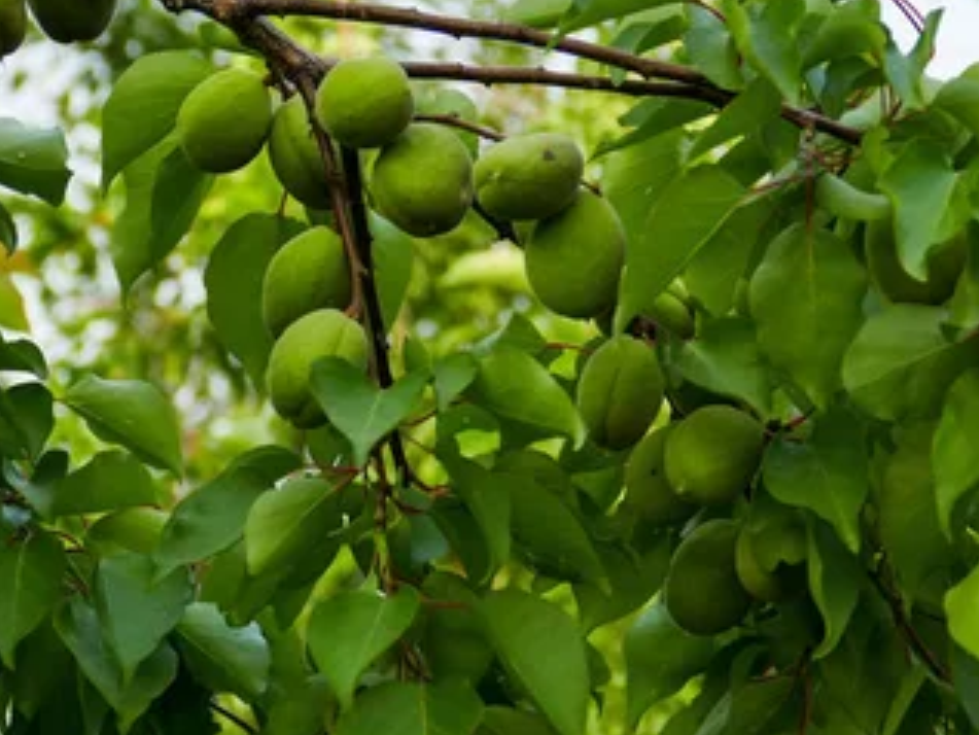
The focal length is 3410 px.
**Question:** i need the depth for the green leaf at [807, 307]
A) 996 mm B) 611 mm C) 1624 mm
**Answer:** A

